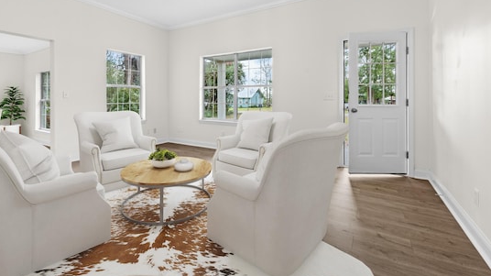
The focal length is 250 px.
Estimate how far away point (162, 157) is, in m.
2.577
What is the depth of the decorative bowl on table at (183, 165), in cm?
249.8
